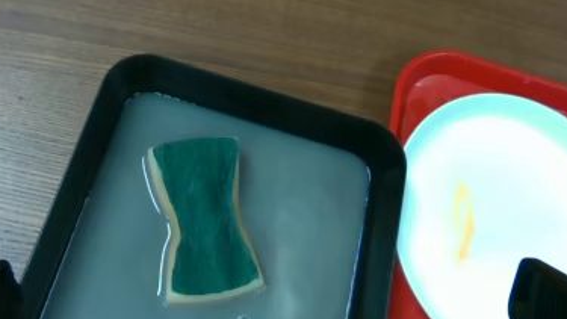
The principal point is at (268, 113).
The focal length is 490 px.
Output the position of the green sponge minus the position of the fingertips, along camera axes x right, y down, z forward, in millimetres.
(-29, 52, 169)
